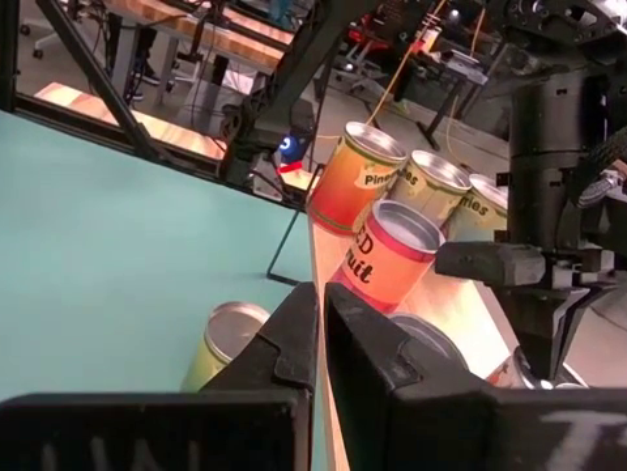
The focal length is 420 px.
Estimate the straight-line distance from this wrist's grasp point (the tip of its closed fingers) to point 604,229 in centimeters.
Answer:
23.1

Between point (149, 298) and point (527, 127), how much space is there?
0.393 metres

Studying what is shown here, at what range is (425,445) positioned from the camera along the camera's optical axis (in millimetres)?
49

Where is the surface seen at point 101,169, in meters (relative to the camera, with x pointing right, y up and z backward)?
(-0.314, 0.097, -0.610)

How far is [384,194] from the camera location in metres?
0.429

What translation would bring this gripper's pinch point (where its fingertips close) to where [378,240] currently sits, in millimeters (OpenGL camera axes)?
(43, 15, -209)

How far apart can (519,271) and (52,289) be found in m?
0.422

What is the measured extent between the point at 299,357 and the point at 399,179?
0.385 meters

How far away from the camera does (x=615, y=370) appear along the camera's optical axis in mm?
2399

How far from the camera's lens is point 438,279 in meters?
0.460

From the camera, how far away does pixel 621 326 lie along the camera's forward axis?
112.92 inches

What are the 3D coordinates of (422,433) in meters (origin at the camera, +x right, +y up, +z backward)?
(0.012, -0.023, -0.049)

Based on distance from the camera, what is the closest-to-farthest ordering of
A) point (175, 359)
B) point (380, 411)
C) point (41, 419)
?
point (41, 419)
point (380, 411)
point (175, 359)

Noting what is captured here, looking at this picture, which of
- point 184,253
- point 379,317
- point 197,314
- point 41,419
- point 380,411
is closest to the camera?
point 41,419

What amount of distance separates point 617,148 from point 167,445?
0.974ft

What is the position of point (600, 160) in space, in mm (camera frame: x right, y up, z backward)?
(170, 45, -260)

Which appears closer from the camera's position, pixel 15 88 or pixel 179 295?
pixel 179 295

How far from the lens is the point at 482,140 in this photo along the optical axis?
16.816 feet

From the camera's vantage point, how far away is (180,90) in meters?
2.286

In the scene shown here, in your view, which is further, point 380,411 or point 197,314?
point 197,314

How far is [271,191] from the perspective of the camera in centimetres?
74.0

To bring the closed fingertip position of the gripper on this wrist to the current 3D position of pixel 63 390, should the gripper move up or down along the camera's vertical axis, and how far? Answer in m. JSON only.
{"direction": "down", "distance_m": 0.113}

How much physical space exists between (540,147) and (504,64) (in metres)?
0.077

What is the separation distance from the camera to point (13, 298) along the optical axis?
393 mm

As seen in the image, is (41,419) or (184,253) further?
(184,253)

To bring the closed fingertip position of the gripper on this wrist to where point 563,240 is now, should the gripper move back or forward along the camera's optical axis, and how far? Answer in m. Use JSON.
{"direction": "forward", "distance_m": 0.167}

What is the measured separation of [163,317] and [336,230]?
20.7 centimetres
